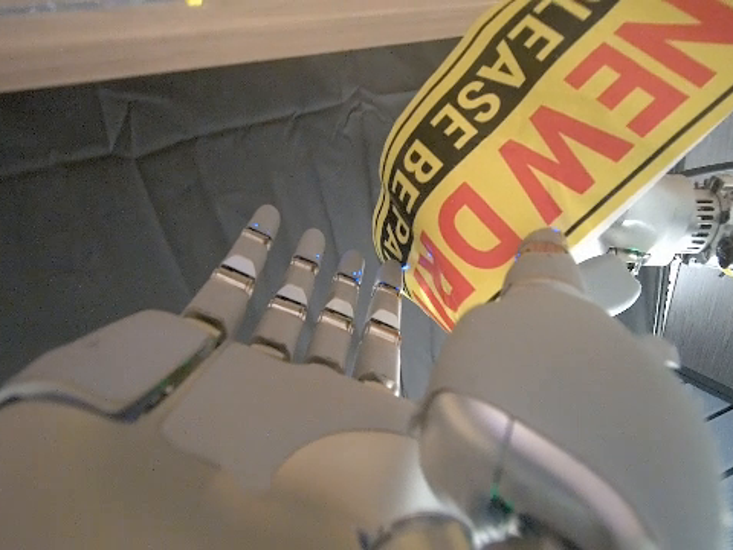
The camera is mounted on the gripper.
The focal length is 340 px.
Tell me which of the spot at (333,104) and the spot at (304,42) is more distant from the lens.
The spot at (333,104).
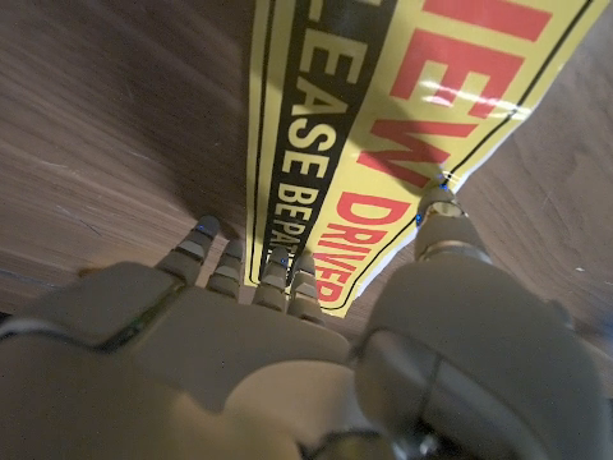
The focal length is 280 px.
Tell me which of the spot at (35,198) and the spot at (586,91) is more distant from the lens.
The spot at (35,198).
